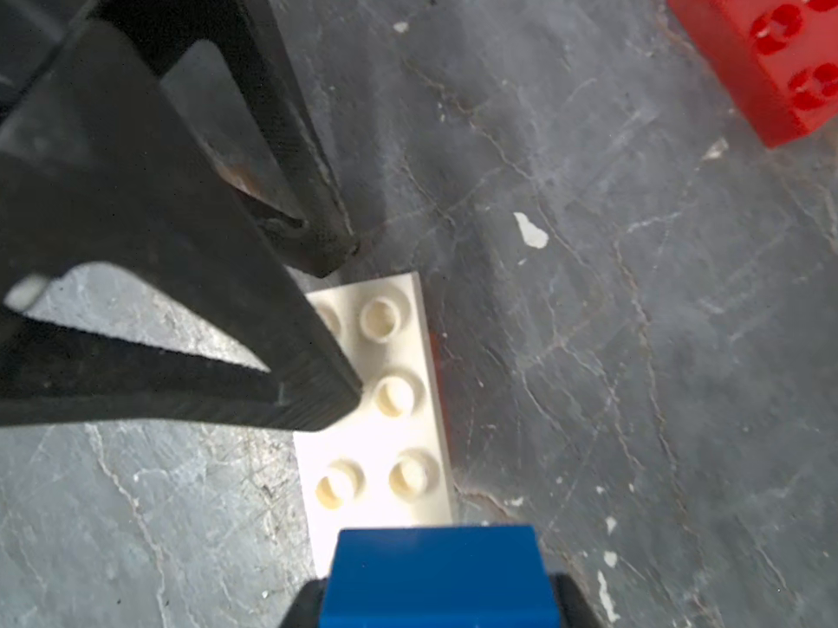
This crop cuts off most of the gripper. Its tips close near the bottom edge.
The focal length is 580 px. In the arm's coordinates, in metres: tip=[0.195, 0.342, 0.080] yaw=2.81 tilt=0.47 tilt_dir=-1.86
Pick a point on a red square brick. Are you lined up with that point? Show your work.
Red square brick: at (789, 15)
Going straight down, the gripper lands at: (439, 608)
Offset right in the picture ≈ 0.082 m
Offset up in the picture ≈ 0.110 m
Picture right, in the arm's axes = (cos(yaw), sin(yaw)) = (cos(2.81), sin(2.81)) = (-0.946, 0.326)
Picture up, in the arm's axes = (-sin(yaw), cos(yaw)) = (-0.326, -0.946)
Move = offset right · picture right + offset up · picture up = 0.082 · (-0.946, 0.326) + 0.110 · (-0.326, -0.946) = (-0.113, -0.077) m
New position = tip + move = (0.195, 0.342) + (-0.113, -0.077) = (0.082, 0.265) m
Length of the move = √((-0.113)² + (-0.077)²) = 0.137 m
Lined up (within 0.02 m)? 0.137 ≥ 0.02, so no
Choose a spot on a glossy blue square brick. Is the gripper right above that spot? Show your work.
Glossy blue square brick: at (436, 620)
Going straight down, the gripper lands at: (439, 608)
Offset right in the picture ≈ -0.001 m
Offset up in the picture ≈ 0.008 m (as if seen from straight overhead; perspective puts the point's pixel below the landing spot)
Picture right, in the arm's axes = (cos(yaw), sin(yaw)) = (cos(2.81), sin(2.81)) = (-0.946, 0.326)
Picture up, in the arm's axes = (-sin(yaw), cos(yaw)) = (-0.326, -0.946)
Move = offset right · picture right + offset up · picture up = -0.001 · (-0.946, 0.326) + 0.008 · (-0.326, -0.946) = (-0.002, -0.008) m
New position = tip + move = (0.195, 0.342) + (-0.002, -0.008) = (0.193, 0.334) m
Length of the move = √((-0.002)² + (-0.008)²) = 0.008 m
Lined up (within 0.02 m)? 0.008 < 0.02, so yes
